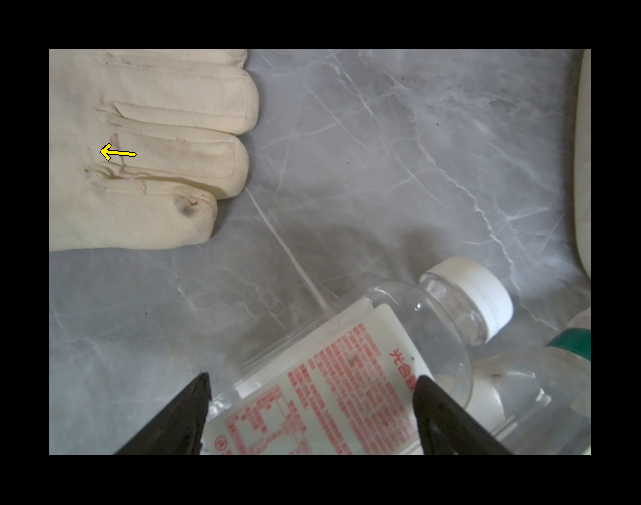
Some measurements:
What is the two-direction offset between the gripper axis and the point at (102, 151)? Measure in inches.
4.6 inches to the left and 3.1 inches up
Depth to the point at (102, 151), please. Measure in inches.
5.3 inches
